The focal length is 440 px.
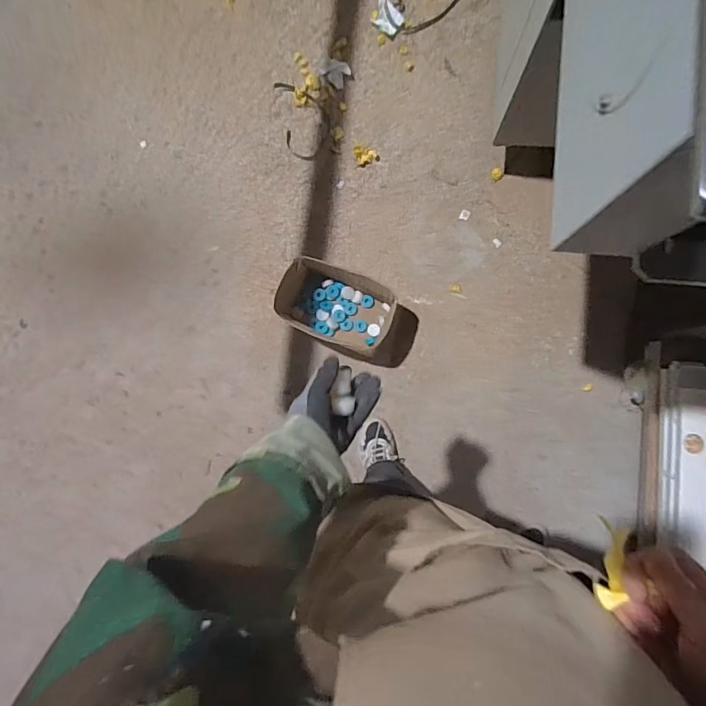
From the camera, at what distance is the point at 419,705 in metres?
0.187

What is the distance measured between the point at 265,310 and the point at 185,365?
28.6 cm

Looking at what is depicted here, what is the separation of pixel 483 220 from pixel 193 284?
840 mm

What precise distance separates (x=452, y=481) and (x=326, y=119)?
3.481 ft

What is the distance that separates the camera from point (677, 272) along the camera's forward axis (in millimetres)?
631

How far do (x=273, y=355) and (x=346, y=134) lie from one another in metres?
0.654

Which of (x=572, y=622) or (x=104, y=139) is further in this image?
(x=104, y=139)

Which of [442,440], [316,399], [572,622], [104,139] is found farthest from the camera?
[104,139]

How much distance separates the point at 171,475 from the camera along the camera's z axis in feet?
4.158

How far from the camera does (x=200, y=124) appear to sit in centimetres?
130.3

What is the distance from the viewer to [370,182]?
1.236m

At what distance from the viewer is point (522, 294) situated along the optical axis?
1.184m

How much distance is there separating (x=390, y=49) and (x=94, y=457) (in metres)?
1.443

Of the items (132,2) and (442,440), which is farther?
(132,2)

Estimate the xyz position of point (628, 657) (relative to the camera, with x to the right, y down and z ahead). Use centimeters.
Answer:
(16.6, 18.4, 26.7)

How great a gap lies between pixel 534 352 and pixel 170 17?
57.18 inches

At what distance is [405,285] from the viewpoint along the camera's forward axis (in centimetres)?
121.9

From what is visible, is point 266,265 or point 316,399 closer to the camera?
point 316,399

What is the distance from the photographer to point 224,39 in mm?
1307

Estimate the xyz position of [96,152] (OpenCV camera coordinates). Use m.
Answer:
(-0.774, -0.604, 1.333)

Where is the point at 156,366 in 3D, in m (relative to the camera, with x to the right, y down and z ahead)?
(-0.570, 0.040, 1.282)

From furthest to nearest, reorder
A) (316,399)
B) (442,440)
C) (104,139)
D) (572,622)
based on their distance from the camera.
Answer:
(104,139) → (442,440) → (316,399) → (572,622)

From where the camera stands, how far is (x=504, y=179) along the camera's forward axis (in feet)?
3.984
